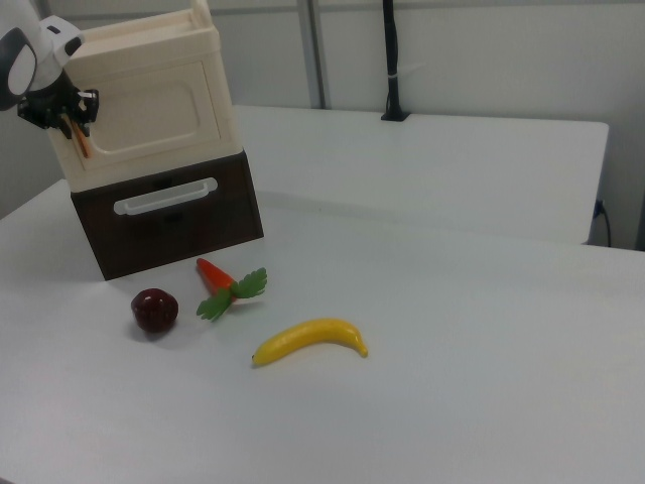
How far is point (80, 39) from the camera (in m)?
0.954
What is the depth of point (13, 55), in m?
0.801
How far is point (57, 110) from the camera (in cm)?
103.3
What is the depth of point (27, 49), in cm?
82.7
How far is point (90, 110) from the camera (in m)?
1.047
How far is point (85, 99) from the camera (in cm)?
103.0
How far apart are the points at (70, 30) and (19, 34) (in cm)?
13.5
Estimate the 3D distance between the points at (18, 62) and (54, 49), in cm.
11.7
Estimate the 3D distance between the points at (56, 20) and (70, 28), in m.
0.028
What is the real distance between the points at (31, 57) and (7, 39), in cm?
4.2
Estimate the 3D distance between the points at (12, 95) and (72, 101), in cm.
20.6
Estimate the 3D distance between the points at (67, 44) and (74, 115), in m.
0.143
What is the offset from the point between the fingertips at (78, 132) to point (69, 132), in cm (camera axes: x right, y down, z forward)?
-1.4, 0.1, -0.7
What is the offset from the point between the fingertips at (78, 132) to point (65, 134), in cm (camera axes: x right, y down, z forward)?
-1.5, 0.7, -2.0
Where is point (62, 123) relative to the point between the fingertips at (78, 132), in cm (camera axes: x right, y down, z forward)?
-1.4, -1.0, -3.3
